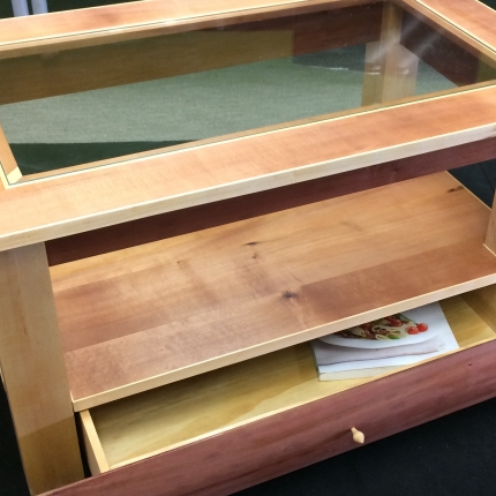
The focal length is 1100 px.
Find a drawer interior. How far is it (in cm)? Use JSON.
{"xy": [264, 386], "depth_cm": 153.8}
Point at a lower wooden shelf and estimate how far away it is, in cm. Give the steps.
Position in the image: (265, 284)
Opposite edges: (65, 339), (487, 222)
Size in the image = √((487 − 65)² + (339 − 222)²) = 438 px
Real size ≈ 61.7 cm
Depth = focal length × real size ÷ size in the image = 1100 × 61.7 ÷ 438 = 155.0 cm
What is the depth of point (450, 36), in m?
1.62
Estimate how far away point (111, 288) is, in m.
1.53
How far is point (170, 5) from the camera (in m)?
1.65
